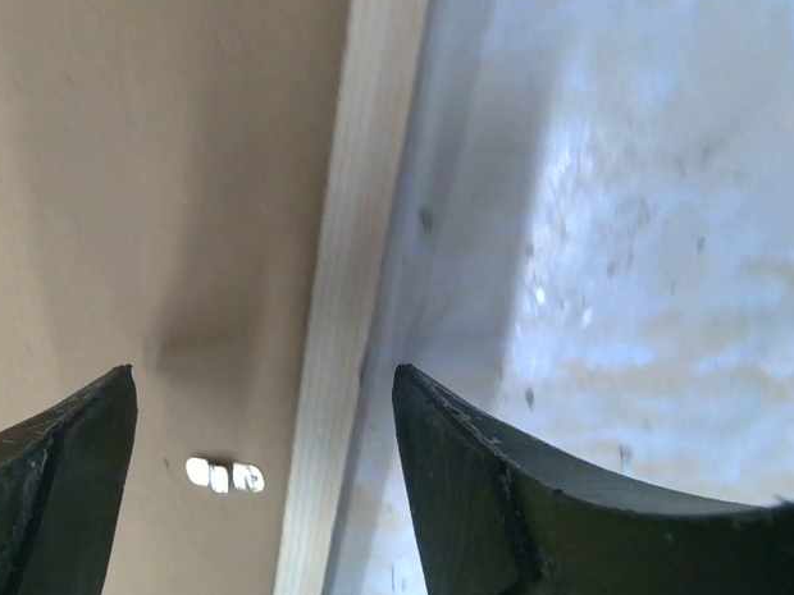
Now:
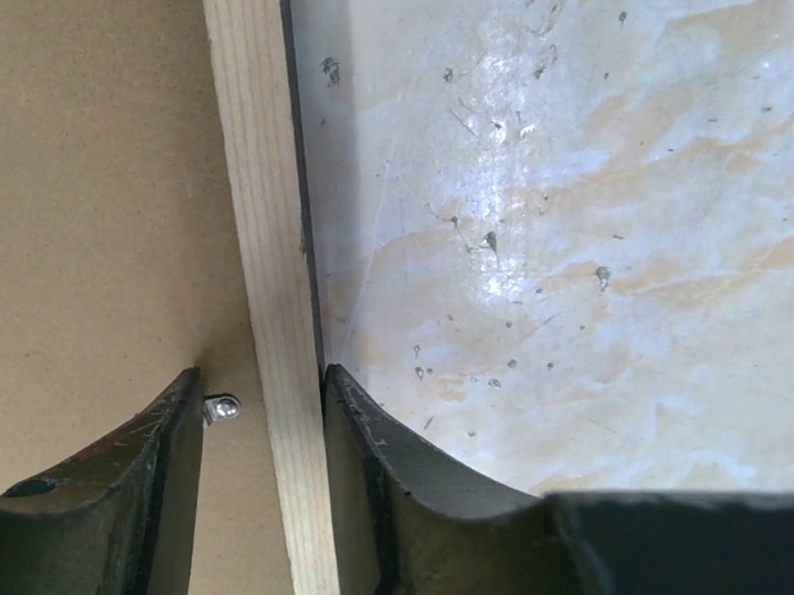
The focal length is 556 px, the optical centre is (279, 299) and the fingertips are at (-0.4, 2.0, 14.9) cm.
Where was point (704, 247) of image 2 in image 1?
[727, 457]
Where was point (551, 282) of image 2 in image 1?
[574, 446]
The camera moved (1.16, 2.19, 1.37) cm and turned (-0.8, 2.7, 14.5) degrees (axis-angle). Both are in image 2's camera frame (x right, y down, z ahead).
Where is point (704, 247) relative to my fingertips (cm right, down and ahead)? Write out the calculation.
Match in image 1: (727, 457)
Lens distortion: small
Corrected for the turn = (727, 457) rotated by (0.8, -2.7, -14.5) degrees = (707, 334)
Parallax in y = 334 - 247 = 87 px
Pixels from centre = 334 - 299 = 35 px
Depth = (focal length · move down - pixels from centre · move ahead) / parallax = (556 · 2.19 - 35 · 1.37) / 87 = (1217.64 - 47.95) / 87 = 1169.69 / 87 = 13.4 cm
Right of the camera ≈ 10.4 cm
Down from the camera ≈ -1.3 cm
From the fingertips = (right, down, depth) - fingertips = (10.4, -1.3, 13.4) - (-0.4, 2.0, 14.9) = (10.8, -3.3, -1.5) cm
If I closed now, would that point be between the fingertips? no
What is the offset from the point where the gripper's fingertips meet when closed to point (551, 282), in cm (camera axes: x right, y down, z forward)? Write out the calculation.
Match in image 1: (574, 446)
Lens distortion: small
Corrected for the turn = (574, 446) rotated by (0.8, -2.7, -14.5) degrees = (566, 361)
Parallax in y = 361 - 282 = 79 px
Pixels from centre = 361 - 299 = 62 px
Depth = (focal length · move down - pixels from centre · move ahead) / parallax = (556 · 2.19 - 62 · 1.37) / 79 = (1217.64 - 84.94) / 79 = 1132.7 / 79 = 14.3 cm
Right of the camera = (x - centre x) · depth / focal length = (551 - 279) · 14.3 / 556 = 7.0 cm
Down from the camera = (y - centre y) · depth / focal length = (282 - 299) · 14.3 / 556 = -0.4 cm
From the fingertips = (right, down, depth) - fingertips = (7.0, -0.4, 14.3) - (-0.4, 2.0, 14.9) = (7.4, -2.4, -0.6) cm
If I closed now, would that point be between the fingertips? no
